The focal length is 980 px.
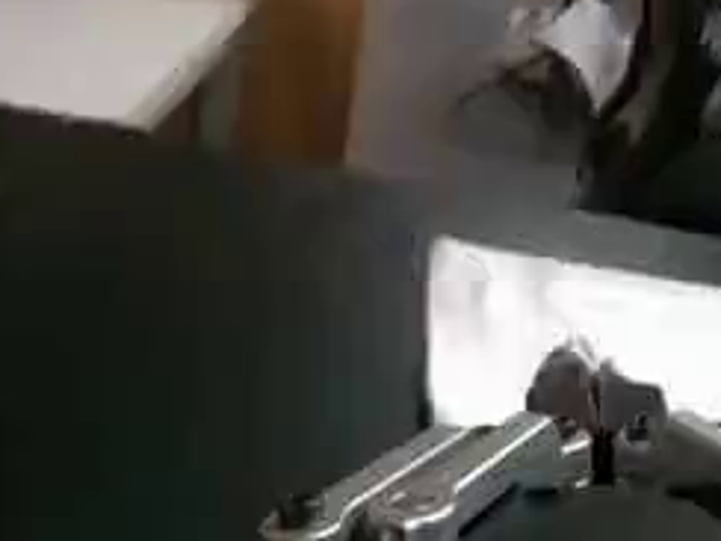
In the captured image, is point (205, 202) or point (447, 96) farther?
point (447, 96)

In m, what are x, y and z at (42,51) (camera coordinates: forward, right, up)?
(0.791, -0.239, 0.170)

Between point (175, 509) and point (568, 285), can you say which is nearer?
point (175, 509)

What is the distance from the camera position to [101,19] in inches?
35.38

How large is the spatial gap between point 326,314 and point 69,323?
0.112m

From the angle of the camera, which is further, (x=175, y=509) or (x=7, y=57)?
(x=7, y=57)

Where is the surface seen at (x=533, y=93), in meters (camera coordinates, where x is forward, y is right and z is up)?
(3.937, 0.715, 0.730)

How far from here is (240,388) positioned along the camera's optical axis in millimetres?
428

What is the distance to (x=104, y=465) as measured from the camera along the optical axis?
1.242 ft

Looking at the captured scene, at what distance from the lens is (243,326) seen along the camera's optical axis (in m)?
0.469

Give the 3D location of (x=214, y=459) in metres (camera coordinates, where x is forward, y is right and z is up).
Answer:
(0.387, -0.051, -0.069)

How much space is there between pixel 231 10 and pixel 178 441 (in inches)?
26.58

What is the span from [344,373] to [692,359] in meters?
0.180

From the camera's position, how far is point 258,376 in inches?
17.24

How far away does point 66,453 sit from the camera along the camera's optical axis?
0.383 meters

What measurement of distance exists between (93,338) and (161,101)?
337 mm

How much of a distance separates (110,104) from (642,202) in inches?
47.99

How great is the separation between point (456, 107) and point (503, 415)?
3.276m

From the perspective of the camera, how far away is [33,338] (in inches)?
17.48

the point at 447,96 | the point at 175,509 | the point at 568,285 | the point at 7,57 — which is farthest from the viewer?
the point at 447,96

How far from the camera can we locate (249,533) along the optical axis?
0.355 metres

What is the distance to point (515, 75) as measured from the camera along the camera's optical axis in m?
4.049

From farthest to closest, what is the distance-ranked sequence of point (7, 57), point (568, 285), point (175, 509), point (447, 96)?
point (447, 96) → point (7, 57) → point (568, 285) → point (175, 509)
